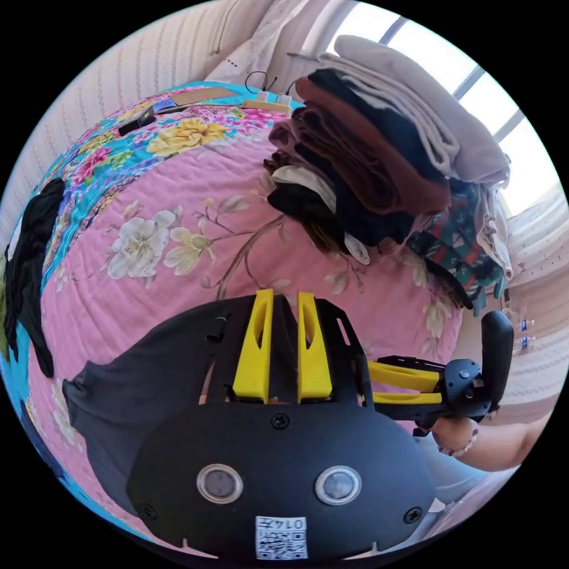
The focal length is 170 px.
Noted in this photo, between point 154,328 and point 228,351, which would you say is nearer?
point 228,351

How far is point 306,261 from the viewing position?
235mm

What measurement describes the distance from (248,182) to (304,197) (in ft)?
0.346

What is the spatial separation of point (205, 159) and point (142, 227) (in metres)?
0.186

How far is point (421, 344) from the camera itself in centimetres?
25.4

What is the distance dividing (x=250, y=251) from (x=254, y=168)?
179mm

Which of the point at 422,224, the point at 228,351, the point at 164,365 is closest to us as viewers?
the point at 228,351

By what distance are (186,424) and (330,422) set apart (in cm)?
5.0

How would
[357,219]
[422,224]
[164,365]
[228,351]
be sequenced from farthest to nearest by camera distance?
[422,224]
[357,219]
[164,365]
[228,351]

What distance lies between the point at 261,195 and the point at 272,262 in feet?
0.384

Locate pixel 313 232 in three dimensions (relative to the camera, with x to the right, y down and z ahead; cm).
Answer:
(4.3, -9.1, 25.1)

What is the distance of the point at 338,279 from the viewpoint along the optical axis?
242 mm

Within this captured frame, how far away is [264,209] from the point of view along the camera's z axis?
0.235 m

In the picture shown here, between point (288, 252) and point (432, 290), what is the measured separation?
352mm

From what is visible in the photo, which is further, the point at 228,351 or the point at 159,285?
the point at 159,285

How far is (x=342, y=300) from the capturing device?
0.234 metres

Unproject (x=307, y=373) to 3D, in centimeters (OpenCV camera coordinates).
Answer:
(0.9, 3.6, 6.7)

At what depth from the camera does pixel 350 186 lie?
183 mm

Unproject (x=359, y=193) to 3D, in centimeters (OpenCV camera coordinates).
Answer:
(9.3, -12.4, 18.0)

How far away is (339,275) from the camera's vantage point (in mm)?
245

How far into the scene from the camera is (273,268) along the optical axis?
218mm

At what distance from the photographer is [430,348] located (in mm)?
260
